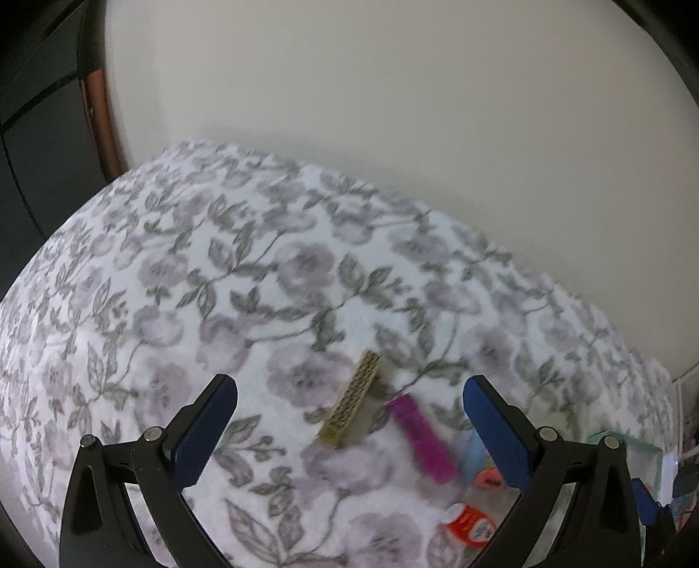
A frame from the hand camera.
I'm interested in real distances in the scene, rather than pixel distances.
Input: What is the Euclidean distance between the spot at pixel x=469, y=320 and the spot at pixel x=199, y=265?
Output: 11.1in
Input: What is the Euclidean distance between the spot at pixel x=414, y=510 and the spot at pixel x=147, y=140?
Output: 43.1in
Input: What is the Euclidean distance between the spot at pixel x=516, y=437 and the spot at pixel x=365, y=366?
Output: 5.4in
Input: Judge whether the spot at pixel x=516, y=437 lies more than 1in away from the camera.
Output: yes
